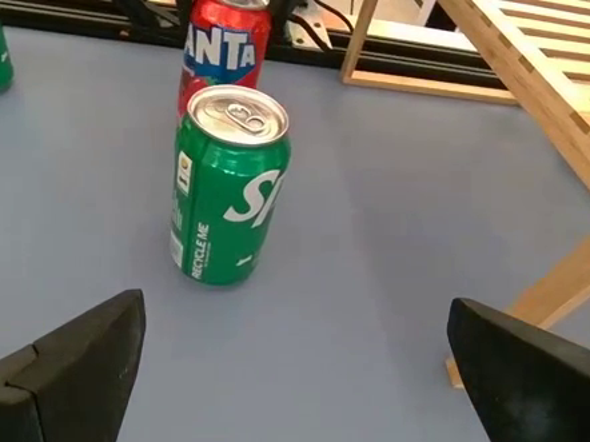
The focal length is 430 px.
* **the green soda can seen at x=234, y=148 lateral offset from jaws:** left 1.0 inches
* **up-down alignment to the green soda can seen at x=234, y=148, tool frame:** up 0.9 inches
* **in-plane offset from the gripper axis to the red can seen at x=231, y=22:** left 1.2 inches, up 3.7 inches
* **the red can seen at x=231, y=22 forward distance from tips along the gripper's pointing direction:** 9.1 inches
